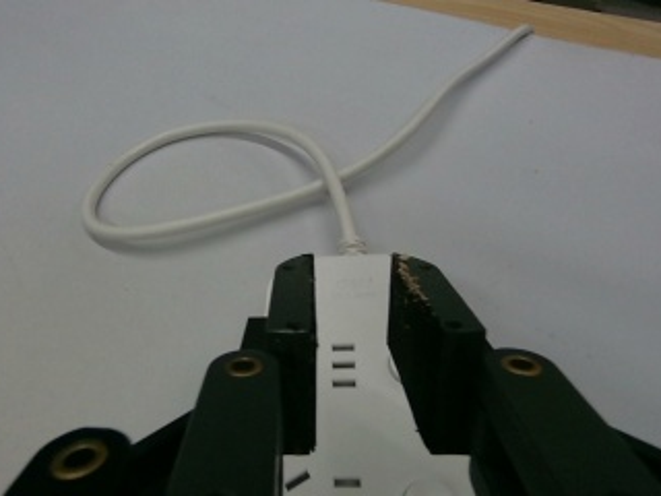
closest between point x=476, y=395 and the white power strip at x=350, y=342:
point x=476, y=395
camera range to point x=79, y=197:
24.8 cm
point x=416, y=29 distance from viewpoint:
33.7 cm
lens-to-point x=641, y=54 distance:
32.9 cm
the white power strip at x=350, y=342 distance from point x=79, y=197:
18.6 cm
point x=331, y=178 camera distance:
21.9 cm
